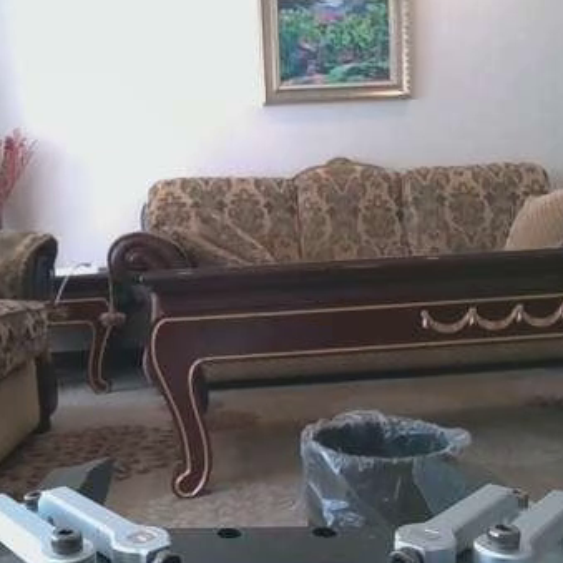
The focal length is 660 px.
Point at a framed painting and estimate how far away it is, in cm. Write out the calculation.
Location: (334, 39)
Opposite edges: (262, 41), (410, 35)
Apparent span = √((410 - 262)² + (41 - 35)²) = 148 px
Physical span ≈ 78.5 cm
Depth = focal length · physical span / apparent span = 660 · 78.5 / 148 = 350.1 cm
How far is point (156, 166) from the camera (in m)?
3.48
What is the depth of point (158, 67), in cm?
342.8
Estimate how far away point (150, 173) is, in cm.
347.6
